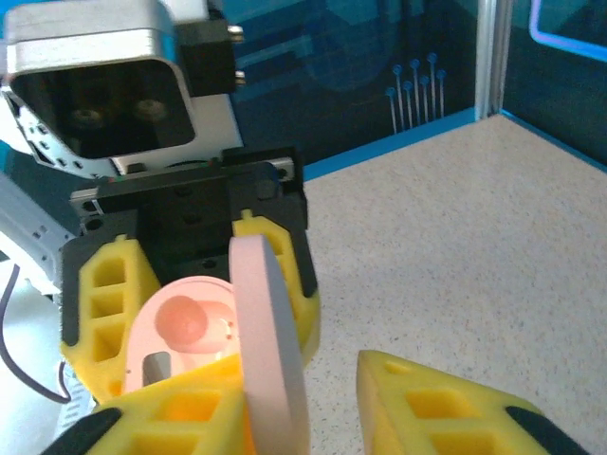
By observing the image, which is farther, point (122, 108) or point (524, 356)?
point (524, 356)

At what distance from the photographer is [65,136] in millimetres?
105

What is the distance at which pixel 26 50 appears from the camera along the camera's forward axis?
0.091 metres

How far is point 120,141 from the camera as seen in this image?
11.1 cm

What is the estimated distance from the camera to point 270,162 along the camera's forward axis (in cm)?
16.6

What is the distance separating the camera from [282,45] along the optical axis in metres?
0.662

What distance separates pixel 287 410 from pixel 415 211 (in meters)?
0.571

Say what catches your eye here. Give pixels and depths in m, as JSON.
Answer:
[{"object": "lid", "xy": [270, 352], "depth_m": 0.072}]

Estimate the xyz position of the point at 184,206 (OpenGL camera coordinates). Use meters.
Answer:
(-0.051, 0.011, -0.159)

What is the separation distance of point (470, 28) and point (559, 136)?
0.269 meters

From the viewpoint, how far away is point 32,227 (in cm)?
40.7

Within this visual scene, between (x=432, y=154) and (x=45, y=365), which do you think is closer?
(x=45, y=365)

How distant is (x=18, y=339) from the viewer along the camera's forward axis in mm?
623

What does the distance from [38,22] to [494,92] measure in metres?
0.861

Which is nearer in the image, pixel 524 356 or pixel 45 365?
pixel 524 356

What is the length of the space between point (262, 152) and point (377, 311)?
363 mm

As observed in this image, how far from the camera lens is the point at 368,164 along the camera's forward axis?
74.2 cm

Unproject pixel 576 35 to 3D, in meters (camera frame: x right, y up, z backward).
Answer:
(0.420, 0.304, -0.570)
